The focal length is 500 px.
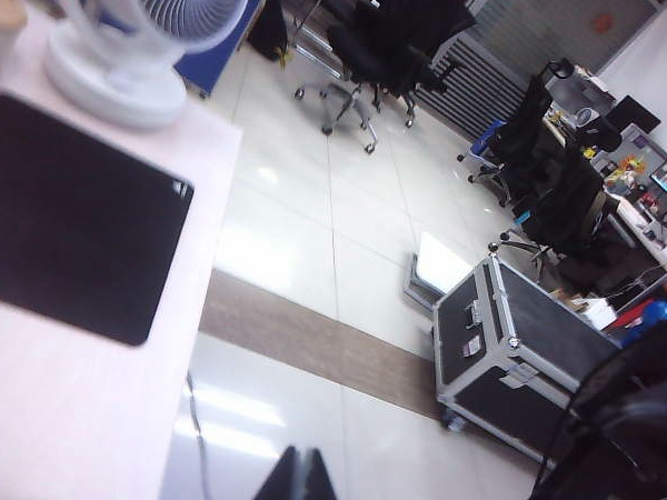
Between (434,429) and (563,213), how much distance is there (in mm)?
2399

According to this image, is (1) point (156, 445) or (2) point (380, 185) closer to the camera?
(1) point (156, 445)

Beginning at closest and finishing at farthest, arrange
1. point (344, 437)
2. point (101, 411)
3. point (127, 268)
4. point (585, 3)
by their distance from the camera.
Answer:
point (101, 411) < point (127, 268) < point (344, 437) < point (585, 3)

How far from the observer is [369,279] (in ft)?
8.007

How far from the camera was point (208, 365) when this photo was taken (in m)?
1.562

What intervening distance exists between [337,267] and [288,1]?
2706 mm

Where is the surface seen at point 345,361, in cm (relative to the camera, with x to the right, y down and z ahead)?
(4.5, 42.7, 192.3)

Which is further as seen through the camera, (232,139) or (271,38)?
(271,38)

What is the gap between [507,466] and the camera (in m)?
2.057

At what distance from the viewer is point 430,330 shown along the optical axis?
2426 mm

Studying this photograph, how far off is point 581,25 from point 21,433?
519.1 centimetres

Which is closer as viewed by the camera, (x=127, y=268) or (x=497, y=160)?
(x=127, y=268)

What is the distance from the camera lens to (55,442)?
430mm

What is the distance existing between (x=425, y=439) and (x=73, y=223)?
1617 millimetres

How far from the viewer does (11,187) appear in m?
0.576

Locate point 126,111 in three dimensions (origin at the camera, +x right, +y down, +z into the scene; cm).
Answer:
(-30.0, -20.1, 74.8)

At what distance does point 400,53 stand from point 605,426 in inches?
119.94

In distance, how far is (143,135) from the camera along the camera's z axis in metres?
0.789

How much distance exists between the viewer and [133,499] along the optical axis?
1.425 feet

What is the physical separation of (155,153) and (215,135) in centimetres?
16.6

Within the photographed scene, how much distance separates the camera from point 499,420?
188.6 cm

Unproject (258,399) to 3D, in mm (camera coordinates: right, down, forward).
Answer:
(-233, 466, 1581)

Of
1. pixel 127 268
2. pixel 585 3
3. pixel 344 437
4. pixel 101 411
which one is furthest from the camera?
pixel 585 3
